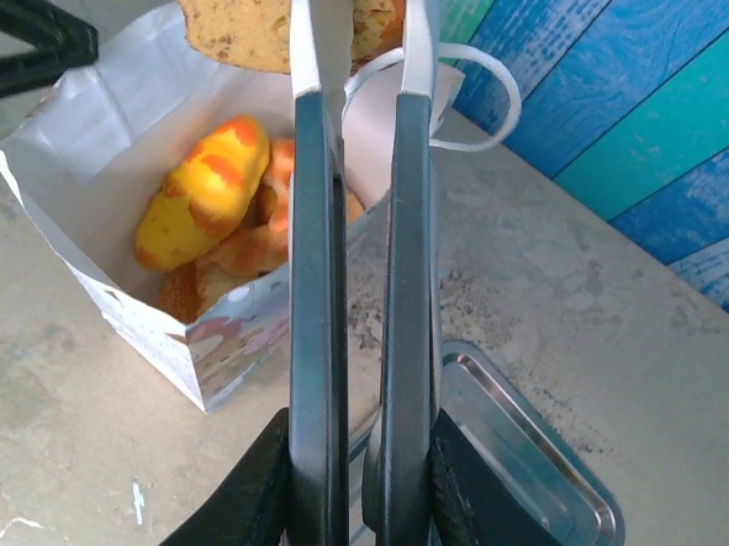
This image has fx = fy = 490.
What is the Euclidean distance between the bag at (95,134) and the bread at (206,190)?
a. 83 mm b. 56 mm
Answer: a
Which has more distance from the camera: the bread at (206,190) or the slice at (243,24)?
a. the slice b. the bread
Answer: b
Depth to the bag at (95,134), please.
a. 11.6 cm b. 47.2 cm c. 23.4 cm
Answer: c
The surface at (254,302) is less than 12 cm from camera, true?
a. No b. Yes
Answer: a
